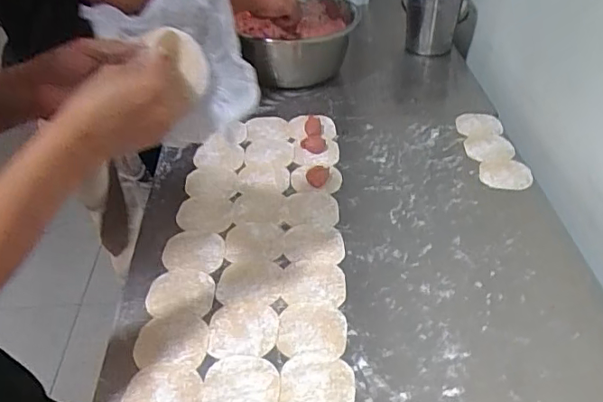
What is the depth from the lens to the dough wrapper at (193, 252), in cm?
72.4
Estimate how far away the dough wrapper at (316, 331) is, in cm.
62.9
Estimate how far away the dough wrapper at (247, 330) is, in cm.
62.6
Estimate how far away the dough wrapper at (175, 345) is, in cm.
61.4
